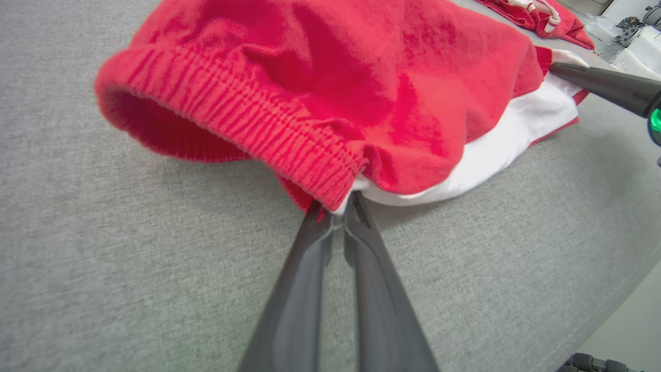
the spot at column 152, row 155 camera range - 11.4 centimetres
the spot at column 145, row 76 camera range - 6.8 centimetres
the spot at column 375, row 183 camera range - 9.7 centimetres
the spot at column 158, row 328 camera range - 8.5 centimetres
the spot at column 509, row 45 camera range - 15.1 centimetres
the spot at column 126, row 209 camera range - 10.0 centimetres
